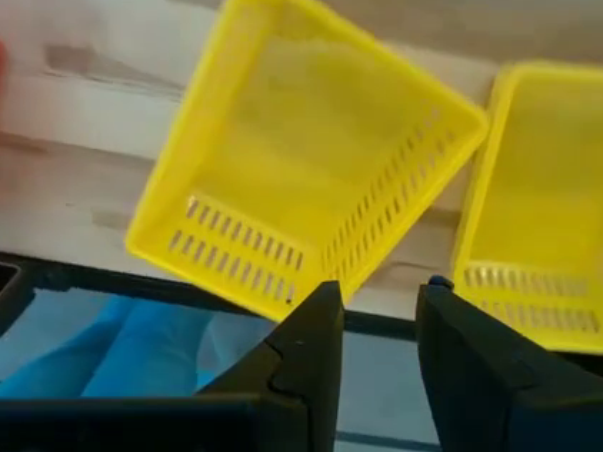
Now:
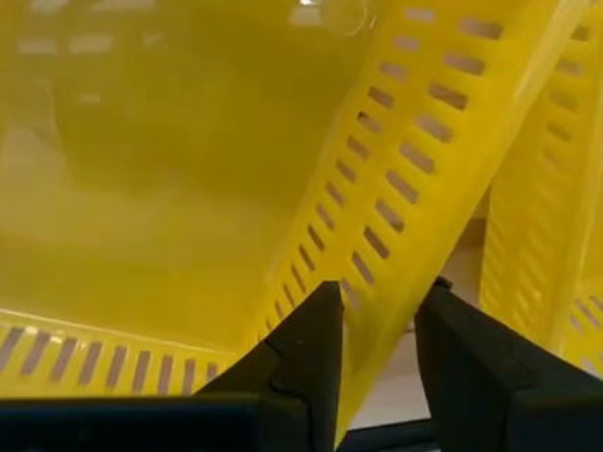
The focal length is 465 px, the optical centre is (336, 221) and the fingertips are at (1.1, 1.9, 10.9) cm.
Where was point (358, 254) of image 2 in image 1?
[380, 218]
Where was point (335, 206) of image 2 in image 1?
[377, 190]
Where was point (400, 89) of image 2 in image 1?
[418, 148]
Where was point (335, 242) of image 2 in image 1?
[373, 207]
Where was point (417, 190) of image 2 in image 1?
[407, 196]
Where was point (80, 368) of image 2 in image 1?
[242, 238]
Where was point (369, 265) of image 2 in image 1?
[383, 224]
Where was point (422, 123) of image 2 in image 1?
[418, 166]
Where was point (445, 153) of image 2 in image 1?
[421, 182]
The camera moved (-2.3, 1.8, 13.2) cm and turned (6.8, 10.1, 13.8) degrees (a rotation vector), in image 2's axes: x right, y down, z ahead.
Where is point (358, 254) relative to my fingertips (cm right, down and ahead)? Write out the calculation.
In image 1: (380, 218)
Lens distortion: small
With the camera's turn undone = (380, 218) rotated by (-6.8, -10.1, -13.8) degrees = (303, 272)
Parallax in x = 303 - 358 = -55 px
Pixels from centre = 303 - 336 = -33 px
Depth = (focal length * move right - pixels from centre * move ahead) / parallax = (465 * (-2.3) - (-33) * 13.2) / (-55) = (-1069.5 - (-435.6)) / (-55) = -633.9 / (-55) = 11.5 cm
Right of the camera = (x - centre x) * depth / focal length = (358 - 336) * 11.5 / 465 = 0.5 cm
Down from the camera = (y - centre y) * depth / focal length = (254 - 221) * 11.5 / 465 = 0.8 cm
Offset = (right, down, depth) - fingertips = (0.5, 0.8, 11.5) - (1.1, 1.9, 10.9) = (-0.6, -1.1, 0.6) cm
Between the fingers? maybe
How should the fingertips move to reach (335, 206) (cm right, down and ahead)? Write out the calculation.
In image 1: (377, 190)
Lens distortion: small
With the camera's turn undone = (377, 190) rotated by (-6.8, -10.1, -13.8) degrees = (294, 246)
Parallax in x = 294 - 335 = -41 px
Pixels from centre = 294 - 336 = -42 px
Depth = (focal length * move right - pixels from centre * move ahead) / parallax = (465 * (-2.3) - (-42) * 13.2) / (-41) = (-1069.5 - (-554.4)) / (-41) = -515.1 / (-41) = 12.6 cm
Right of the camera = (x - centre x) * depth / focal length = (335 - 336) * 12.6 / 465 = 0.0 cm
Down from the camera = (y - centre y) * depth / focal length = (206 - 221) * 12.6 / 465 = -0.4 cm
Offset = (right, down, depth) - fingertips = (0.0, -0.4, 12.6) - (1.1, 1.9, 10.9) = (-1.1, -2.3, 1.7) cm
Between the fingers? no
